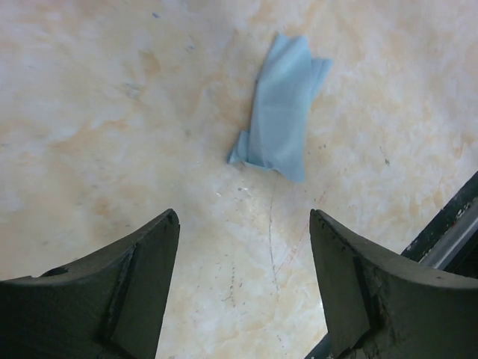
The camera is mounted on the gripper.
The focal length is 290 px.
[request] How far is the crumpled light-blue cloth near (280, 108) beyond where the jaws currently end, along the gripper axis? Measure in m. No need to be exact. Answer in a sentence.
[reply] Depth-wise, along the approach, the crumpled light-blue cloth near (280, 108) lies in front of the fingers by 0.12 m.
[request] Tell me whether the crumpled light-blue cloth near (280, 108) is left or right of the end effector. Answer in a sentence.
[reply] Relative to the end effector, the crumpled light-blue cloth near (280, 108) falls on the right.
